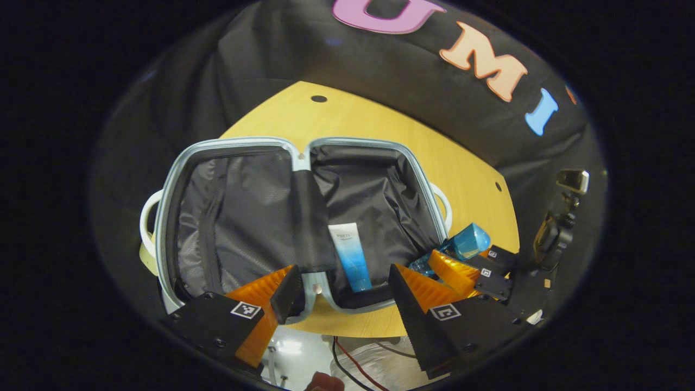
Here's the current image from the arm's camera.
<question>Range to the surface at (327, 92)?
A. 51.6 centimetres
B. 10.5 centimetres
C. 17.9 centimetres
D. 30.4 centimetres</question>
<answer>A.</answer>
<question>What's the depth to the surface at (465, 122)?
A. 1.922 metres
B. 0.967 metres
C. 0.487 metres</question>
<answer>C.</answer>
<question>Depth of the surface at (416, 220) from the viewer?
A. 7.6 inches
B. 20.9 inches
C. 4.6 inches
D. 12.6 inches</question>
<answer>D.</answer>
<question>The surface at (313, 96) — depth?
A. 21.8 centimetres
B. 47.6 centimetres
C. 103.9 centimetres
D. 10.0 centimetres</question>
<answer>B.</answer>
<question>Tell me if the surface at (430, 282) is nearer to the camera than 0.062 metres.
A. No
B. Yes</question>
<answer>A.</answer>
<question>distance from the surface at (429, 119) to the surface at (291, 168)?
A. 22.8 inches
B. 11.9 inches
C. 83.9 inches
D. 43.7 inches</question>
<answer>A.</answer>
